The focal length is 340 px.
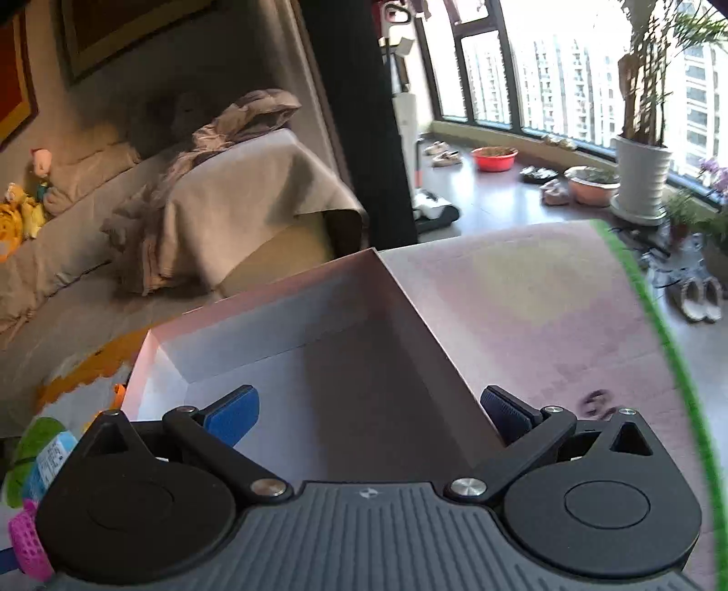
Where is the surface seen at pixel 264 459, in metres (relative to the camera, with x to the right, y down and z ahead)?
(-0.059, 0.087, 0.175)

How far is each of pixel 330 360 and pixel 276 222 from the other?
380mm

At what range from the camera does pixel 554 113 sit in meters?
1.866

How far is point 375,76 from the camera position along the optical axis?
2.869 ft

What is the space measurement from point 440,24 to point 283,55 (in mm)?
2830

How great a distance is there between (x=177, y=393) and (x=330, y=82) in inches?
35.27

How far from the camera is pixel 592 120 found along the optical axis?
5.228 ft

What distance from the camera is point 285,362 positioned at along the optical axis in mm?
255

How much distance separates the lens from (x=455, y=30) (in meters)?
2.180

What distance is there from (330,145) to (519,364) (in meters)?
0.773

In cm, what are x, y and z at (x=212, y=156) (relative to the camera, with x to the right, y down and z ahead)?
(-30.8, -30.2, 57.6)

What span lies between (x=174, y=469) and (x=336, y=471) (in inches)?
4.52

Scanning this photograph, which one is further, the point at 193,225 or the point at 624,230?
the point at 624,230

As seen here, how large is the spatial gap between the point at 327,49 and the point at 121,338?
86.0 centimetres

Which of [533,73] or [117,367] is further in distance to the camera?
[533,73]

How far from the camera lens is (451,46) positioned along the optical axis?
2.405m

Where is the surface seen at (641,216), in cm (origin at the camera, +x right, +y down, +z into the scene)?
(129.1, -43.3, 117.2)

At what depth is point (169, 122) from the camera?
0.927 meters

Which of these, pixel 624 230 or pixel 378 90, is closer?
pixel 378 90

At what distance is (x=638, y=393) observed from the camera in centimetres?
15.8

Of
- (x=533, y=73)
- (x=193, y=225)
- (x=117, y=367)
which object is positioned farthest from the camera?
(x=533, y=73)

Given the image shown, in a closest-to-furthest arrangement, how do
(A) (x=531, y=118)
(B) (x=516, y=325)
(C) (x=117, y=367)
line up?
(B) (x=516, y=325) < (C) (x=117, y=367) < (A) (x=531, y=118)

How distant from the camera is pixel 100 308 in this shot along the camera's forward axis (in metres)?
0.645
